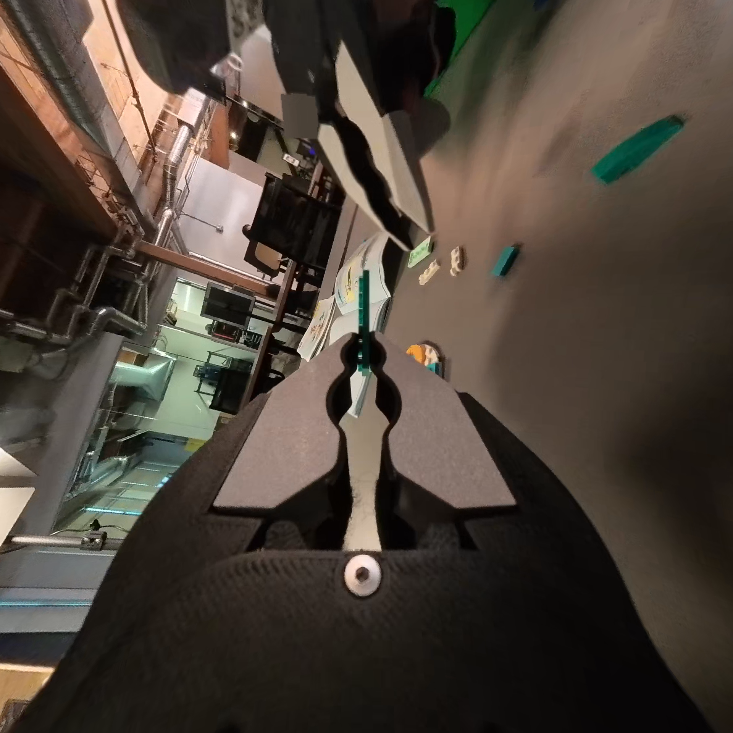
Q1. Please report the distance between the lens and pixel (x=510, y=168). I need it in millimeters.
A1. It's roughly 195 mm from the lens.

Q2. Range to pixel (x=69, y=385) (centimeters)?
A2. Approximately 407.0 cm.

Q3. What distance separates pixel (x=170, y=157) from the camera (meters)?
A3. Roughly 4.914 m from the viewpoint.

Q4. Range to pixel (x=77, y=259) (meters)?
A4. About 4.180 m.

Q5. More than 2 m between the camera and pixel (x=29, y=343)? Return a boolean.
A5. True

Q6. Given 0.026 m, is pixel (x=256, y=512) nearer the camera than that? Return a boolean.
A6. False

